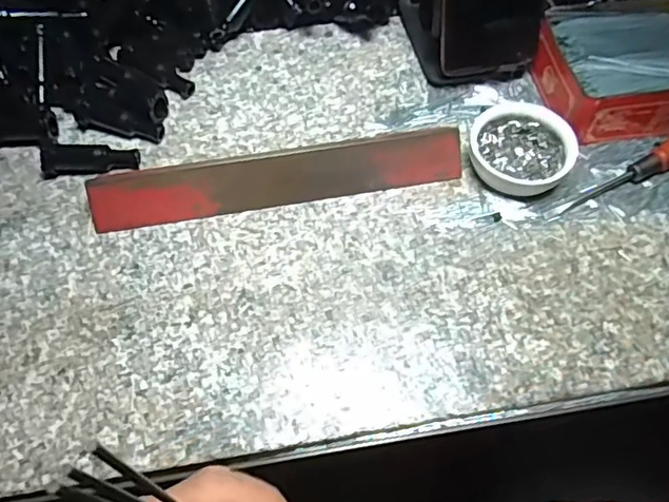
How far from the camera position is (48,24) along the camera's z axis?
1.515 feet

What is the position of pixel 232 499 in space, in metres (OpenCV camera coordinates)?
(-0.037, 0.091, 0.215)

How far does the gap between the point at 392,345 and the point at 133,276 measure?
0.174m

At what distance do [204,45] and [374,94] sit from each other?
0.490 feet

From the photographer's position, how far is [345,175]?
0.422m

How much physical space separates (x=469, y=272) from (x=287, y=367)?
0.445 feet

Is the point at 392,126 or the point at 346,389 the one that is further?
the point at 392,126

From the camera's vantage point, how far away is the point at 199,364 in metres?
0.356

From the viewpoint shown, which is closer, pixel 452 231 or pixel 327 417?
pixel 327 417

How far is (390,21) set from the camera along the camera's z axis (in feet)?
1.716

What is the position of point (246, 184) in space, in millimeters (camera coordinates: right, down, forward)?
(-62, -47, 412)

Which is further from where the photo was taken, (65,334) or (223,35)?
(223,35)

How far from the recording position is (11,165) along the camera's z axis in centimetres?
43.6

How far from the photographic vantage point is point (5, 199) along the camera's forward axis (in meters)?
0.418

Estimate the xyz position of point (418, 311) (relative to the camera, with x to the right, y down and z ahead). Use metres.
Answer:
(0.054, 0.039, 0.377)

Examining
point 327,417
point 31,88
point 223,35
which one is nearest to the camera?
point 327,417

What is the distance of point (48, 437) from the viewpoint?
1.088 ft

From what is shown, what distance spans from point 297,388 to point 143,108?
24.0 centimetres

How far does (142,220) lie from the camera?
407mm

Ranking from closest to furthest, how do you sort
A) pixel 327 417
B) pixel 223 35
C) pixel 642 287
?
pixel 327 417 → pixel 642 287 → pixel 223 35

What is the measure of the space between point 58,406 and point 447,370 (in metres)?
0.230

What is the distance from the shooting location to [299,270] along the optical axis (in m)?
0.391

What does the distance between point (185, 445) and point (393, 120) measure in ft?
0.922
